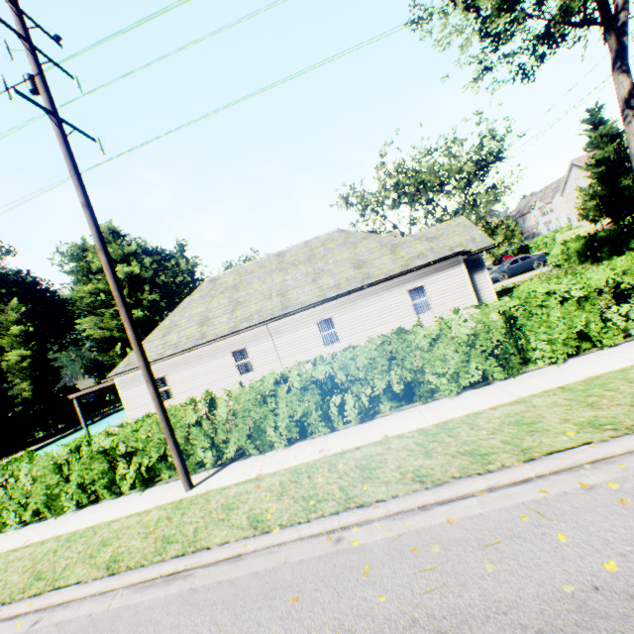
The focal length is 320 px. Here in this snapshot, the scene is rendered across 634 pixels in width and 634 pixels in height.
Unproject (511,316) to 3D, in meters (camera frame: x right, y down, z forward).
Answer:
(4.50, -0.01, 7.32)

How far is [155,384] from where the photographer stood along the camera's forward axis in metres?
7.21

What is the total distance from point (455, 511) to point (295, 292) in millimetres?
14672

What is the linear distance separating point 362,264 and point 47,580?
1596 centimetres

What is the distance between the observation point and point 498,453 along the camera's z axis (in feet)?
15.3

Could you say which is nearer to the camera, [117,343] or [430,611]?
[430,611]

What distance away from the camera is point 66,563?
5926mm

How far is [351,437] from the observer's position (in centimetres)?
702

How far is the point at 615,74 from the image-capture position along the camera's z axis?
1256cm

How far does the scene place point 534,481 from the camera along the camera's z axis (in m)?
4.05

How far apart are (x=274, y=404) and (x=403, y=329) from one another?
3.66 metres

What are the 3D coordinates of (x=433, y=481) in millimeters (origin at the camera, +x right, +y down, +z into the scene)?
(1671, 2368, 4551)

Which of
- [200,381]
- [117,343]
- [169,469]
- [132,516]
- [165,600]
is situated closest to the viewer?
[165,600]

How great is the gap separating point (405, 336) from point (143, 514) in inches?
274

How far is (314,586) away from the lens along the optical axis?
144 inches

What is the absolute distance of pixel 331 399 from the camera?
336 inches

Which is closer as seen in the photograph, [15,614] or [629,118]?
[15,614]

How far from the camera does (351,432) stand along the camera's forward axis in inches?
287

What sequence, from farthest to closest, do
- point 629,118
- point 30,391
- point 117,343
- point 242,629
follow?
point 117,343
point 30,391
point 629,118
point 242,629

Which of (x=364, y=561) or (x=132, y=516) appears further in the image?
(x=132, y=516)

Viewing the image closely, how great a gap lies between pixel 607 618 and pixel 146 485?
359 inches

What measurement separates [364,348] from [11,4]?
1091 centimetres

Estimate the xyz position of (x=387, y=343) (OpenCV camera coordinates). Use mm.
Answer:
(1798, 666, 8047)
